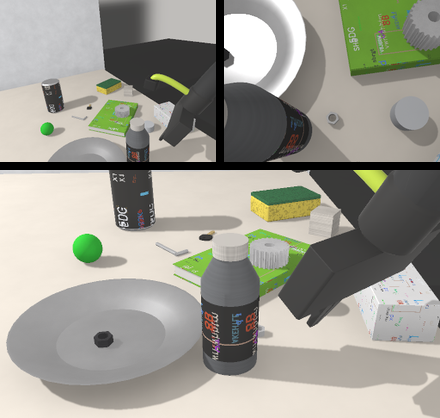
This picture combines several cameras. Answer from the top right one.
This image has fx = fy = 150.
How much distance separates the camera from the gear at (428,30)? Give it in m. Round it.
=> It's roughly 0.15 m from the lens.
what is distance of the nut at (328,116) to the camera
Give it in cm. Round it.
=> The depth is 16 cm.
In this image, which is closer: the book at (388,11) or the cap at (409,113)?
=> The cap.
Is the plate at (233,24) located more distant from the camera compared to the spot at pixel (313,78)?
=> yes
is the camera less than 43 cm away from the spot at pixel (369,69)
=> yes
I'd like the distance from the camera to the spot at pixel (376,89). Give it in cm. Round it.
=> I'd estimate 18 cm.
